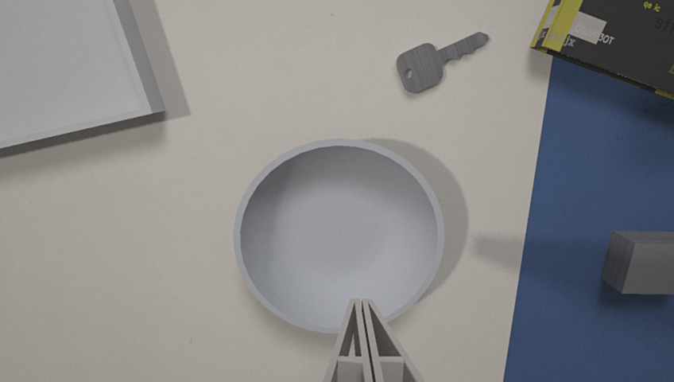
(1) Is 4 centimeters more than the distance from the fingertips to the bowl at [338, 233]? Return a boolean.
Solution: False
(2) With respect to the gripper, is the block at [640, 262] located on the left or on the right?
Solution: right
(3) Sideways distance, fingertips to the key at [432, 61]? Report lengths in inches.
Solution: 1.4 to the right
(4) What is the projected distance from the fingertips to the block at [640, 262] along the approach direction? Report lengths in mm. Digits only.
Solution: 68
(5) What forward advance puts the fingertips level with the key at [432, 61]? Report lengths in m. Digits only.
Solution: 0.079
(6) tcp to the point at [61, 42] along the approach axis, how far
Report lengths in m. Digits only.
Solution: 0.077
